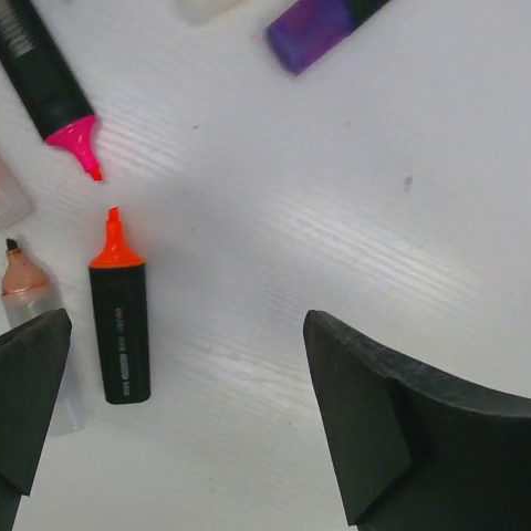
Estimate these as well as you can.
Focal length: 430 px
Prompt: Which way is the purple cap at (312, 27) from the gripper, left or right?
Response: I'd say right.

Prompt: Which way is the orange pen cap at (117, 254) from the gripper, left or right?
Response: I'd say left.

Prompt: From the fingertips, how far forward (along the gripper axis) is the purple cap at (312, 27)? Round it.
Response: Still 12 centimetres.

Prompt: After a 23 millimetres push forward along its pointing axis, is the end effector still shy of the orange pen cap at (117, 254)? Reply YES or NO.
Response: YES

